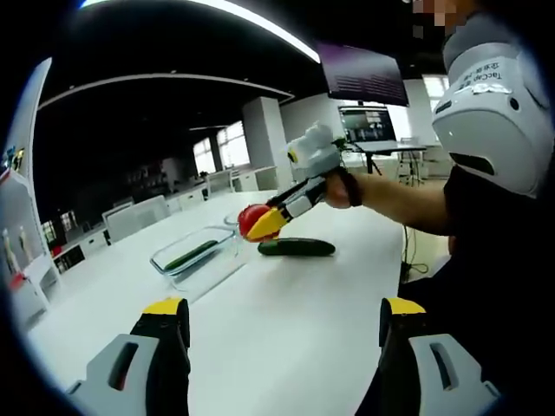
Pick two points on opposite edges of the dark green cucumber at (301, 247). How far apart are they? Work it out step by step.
Actual size ≈ 15.4 cm
Edges: (257, 247), (334, 247)
Size in the image = 334 - 257 = 77 px
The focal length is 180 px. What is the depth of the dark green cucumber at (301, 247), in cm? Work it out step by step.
Distance from the camera = focal length * actual size / size in the image = 180 * 15.4 / 77 = 36.0 cm
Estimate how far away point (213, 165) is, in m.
4.470
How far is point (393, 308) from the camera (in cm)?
7.7
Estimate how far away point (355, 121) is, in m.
0.833
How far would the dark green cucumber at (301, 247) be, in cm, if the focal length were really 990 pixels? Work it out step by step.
Distance from the camera = focal length * actual size / size in the image = 990 * 15.4 / 77 = 198.0 cm
